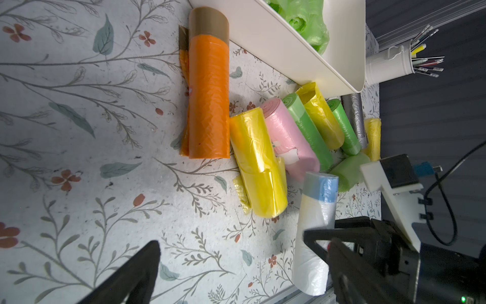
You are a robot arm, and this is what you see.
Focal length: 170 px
the boxed pink roll at <291, 145> fingertip range:
17.0cm
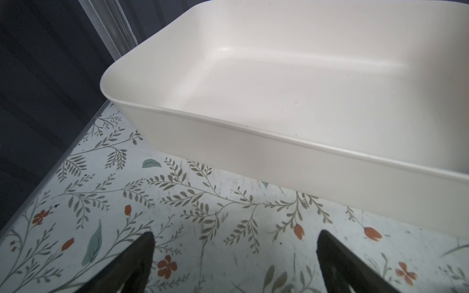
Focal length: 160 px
the flowery table cover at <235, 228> fingertip range:
4.6cm
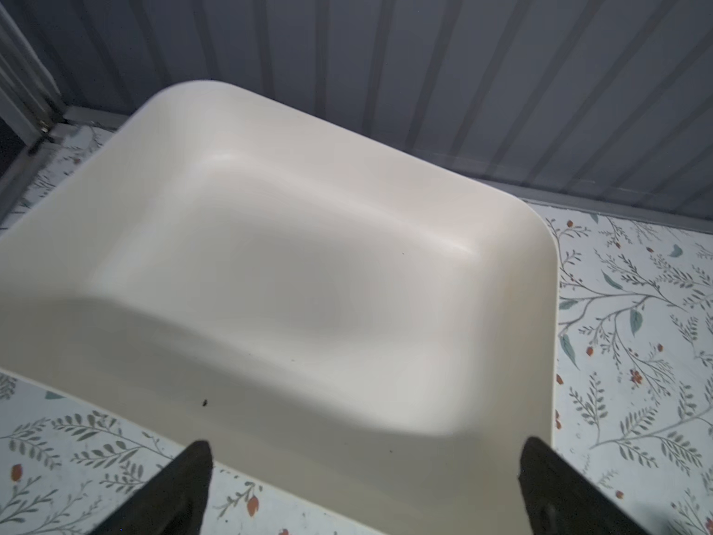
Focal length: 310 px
the flowery table cover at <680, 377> fingertip range:
37.9cm
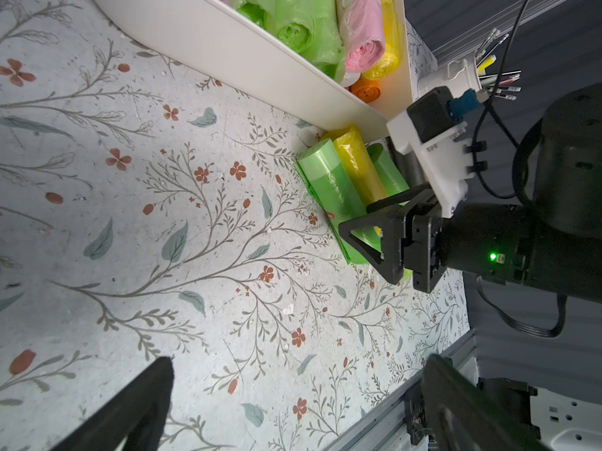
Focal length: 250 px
the shallow cream-white plastic storage box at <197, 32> fingertip range:
20.2cm
